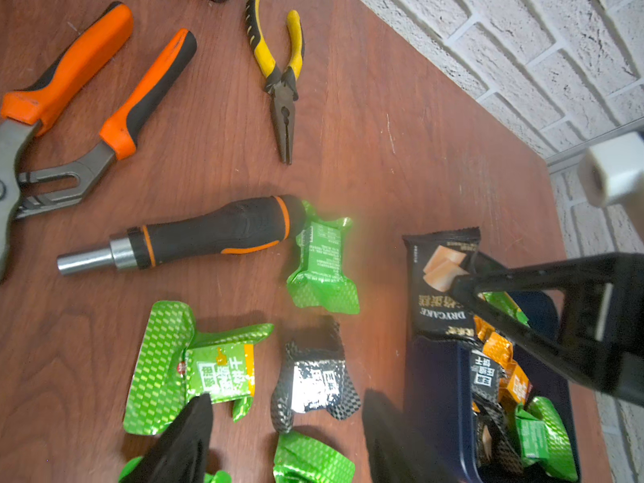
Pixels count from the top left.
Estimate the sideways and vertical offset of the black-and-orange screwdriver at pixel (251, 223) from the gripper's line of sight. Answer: Left: 1.0 inches, then up: 0.8 inches.
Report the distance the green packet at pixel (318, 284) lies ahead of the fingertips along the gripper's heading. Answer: Approximately 4.6 inches.
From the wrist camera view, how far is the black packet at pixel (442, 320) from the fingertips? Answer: Approximately 6.1 inches.
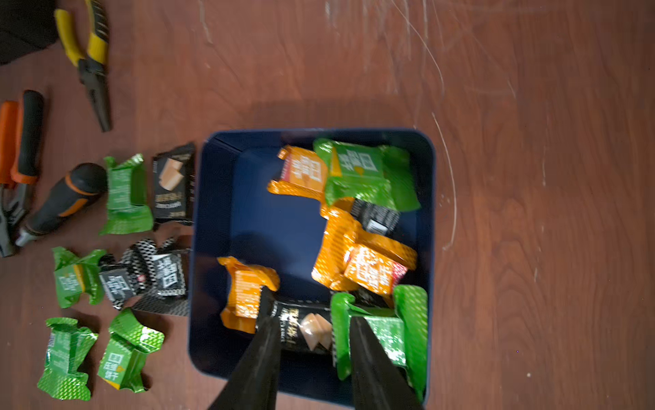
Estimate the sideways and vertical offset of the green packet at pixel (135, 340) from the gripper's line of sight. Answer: Left: 7.7 inches, then down: 5.7 inches.
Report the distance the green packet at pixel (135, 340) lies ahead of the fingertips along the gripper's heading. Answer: Approximately 3.6 inches.
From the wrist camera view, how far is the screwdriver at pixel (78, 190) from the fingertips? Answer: Approximately 12.3 inches.
